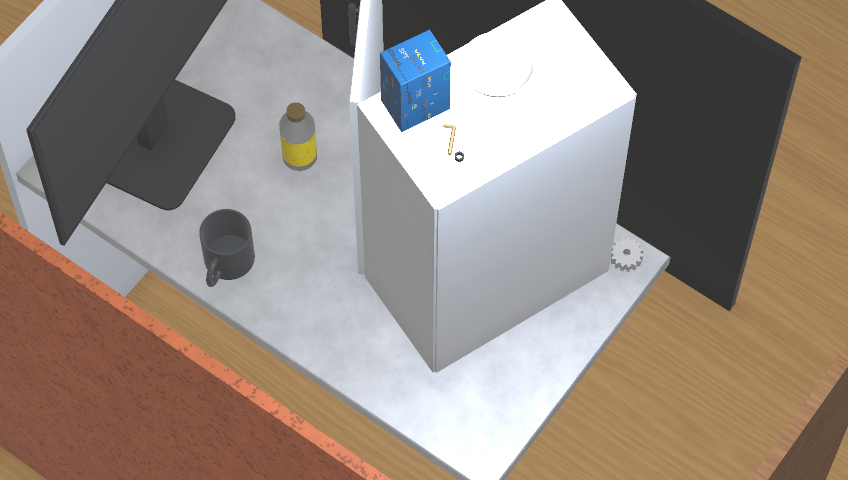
Operator: Work out how far the bottle at (298, 138) is from the camera's viewpoint. Use metres. Roughly is fine.
Robot: Around 3.8 m
Operator: Work out how far the mug at (226, 245) is from the camera's viewpoint. Use metres. Roughly is fine.
Robot: Around 3.8 m
Operator: Work out how far the gear at (626, 249) is from the camera's viewpoint. Use metres. Roughly is fine.
Robot: Around 3.8 m
Operator: Work out how far the spot at pixel (603, 382) is from the camera's viewpoint. Use metres. Roughly is fine.
Robot: Around 4.5 m
Operator: Work out how far the box at (415, 80) is from the camera's viewpoint. Use metres. Roughly is fine.
Robot: Around 3.2 m
